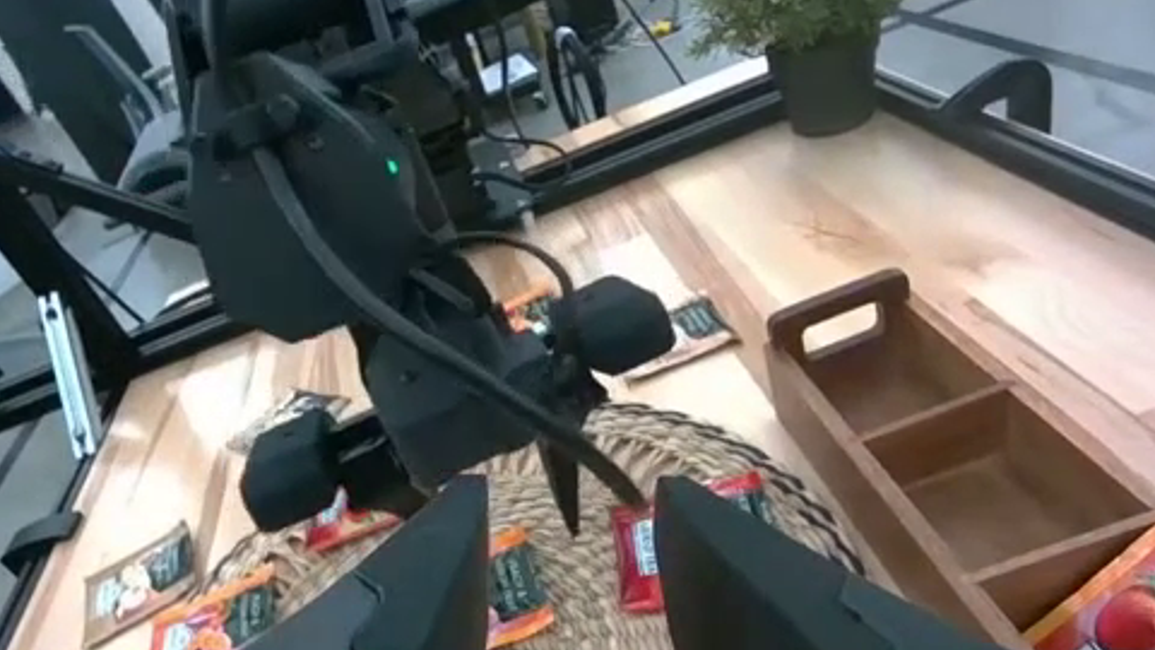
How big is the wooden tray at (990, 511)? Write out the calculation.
Physical span ≈ 16.7 cm
Edges: (771, 318), (1074, 586)
Apparent span = √((1074 - 771)² + (586 - 318)²) = 405 px
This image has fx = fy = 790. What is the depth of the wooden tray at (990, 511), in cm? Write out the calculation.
Depth = focal length × physical span / apparent span = 790 × 16.7 / 405 = 32.6 cm
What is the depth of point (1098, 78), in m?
2.158
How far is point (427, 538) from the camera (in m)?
0.085
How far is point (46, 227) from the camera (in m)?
0.668
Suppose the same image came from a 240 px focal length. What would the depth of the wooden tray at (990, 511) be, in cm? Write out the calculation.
Depth = focal length × physical span / apparent span = 240 × 16.7 / 405 = 9.9 cm
